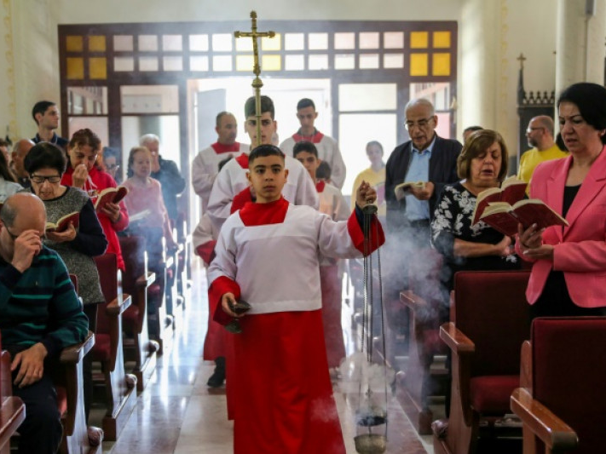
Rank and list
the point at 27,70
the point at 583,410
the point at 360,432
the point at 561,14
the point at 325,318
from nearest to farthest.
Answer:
the point at 583,410 → the point at 360,432 → the point at 325,318 → the point at 561,14 → the point at 27,70

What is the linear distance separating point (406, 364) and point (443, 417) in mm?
1107

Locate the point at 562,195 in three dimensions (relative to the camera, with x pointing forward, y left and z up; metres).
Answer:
(3.07, -0.96, 0.12)

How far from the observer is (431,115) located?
5119 mm

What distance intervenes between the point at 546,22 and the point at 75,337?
956 centimetres

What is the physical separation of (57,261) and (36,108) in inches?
128

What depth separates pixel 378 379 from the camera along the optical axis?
297cm

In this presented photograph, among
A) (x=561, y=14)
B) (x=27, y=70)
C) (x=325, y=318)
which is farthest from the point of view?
(x=27, y=70)

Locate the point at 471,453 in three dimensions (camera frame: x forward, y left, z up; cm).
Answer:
(359, -74, -99)

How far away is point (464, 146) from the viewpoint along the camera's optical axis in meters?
4.15

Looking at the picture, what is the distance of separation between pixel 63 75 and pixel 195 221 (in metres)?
3.49

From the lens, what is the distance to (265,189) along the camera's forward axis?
340cm

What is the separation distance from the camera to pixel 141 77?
11.2 m

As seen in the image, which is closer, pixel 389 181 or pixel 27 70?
pixel 389 181

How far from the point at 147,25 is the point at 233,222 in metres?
8.38

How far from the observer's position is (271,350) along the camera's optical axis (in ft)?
11.1

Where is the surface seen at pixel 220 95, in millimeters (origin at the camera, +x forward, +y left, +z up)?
(11136, 1132, 1796)

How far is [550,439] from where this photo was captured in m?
2.36

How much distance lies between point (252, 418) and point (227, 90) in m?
8.73

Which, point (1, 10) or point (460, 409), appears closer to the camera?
point (460, 409)

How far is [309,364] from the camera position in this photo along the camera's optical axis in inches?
134

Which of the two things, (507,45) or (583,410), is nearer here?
(583,410)

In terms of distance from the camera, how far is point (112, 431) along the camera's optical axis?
4.40 meters
